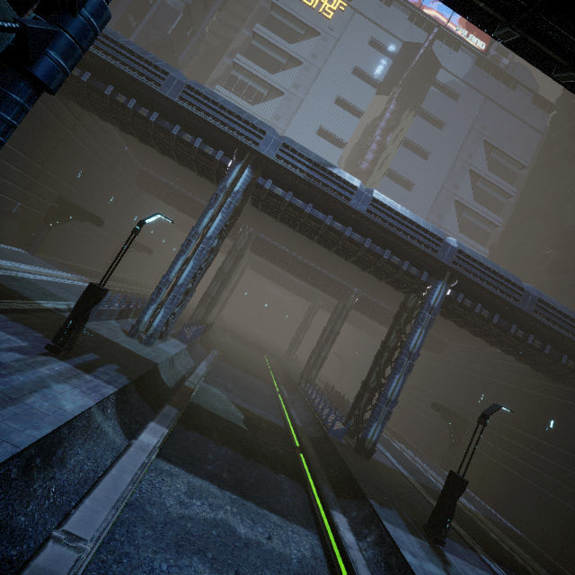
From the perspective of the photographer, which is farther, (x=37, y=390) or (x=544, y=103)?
(x=544, y=103)

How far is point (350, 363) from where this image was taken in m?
55.0

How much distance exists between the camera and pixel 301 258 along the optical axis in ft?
106

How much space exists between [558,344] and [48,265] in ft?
115

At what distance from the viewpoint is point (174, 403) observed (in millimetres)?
11195

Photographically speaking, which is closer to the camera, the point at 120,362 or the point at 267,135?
the point at 120,362

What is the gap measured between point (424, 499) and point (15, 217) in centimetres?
3078

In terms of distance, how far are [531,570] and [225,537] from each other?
1519cm

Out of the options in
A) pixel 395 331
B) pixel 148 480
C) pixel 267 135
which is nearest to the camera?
pixel 148 480

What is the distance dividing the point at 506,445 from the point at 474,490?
441cm

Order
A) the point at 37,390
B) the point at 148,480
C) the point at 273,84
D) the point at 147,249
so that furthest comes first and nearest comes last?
1. the point at 273,84
2. the point at 147,249
3. the point at 148,480
4. the point at 37,390

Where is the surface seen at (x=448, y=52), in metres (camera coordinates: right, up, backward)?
(27.00, 39.33, -48.12)

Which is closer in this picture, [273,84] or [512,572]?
[512,572]

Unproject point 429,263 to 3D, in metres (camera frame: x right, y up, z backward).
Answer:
(8.51, 1.42, -17.17)

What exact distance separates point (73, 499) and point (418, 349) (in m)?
16.4

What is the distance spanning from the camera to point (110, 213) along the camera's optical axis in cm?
3006

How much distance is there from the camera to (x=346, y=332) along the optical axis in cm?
6625

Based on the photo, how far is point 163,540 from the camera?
6.31 m

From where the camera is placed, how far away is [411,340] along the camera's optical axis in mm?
16922

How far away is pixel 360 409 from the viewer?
710 inches

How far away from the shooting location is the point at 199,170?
1750cm

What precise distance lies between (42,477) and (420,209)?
4988cm

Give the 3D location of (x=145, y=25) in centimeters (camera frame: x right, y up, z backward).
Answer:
(-1796, 3325, -3650)
